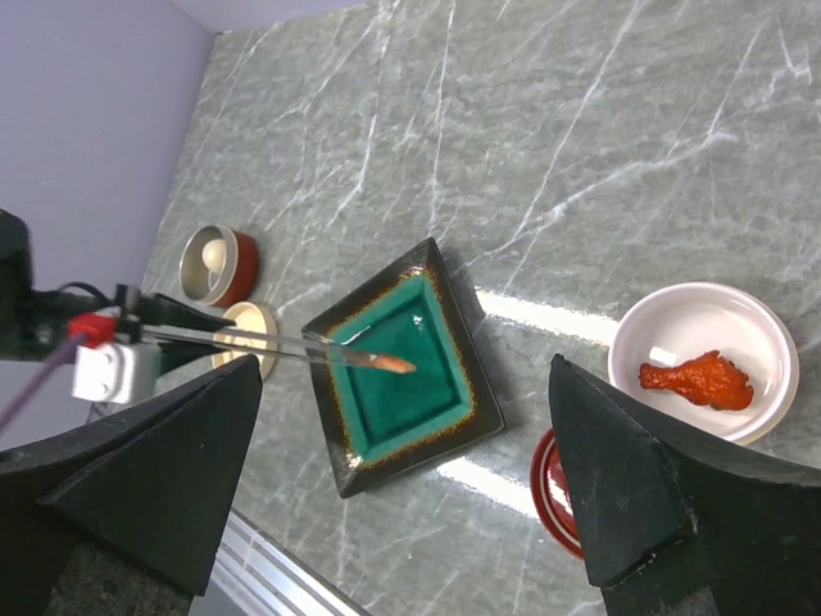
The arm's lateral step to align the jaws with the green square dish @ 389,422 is 0.028 metres left.
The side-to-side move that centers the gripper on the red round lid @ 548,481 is 0.112 metres right.
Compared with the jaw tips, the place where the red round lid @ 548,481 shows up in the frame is lower.
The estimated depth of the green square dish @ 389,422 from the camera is 0.523 metres.
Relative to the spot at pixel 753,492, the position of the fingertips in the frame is higher.
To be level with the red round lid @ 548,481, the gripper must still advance 0.076 metres.
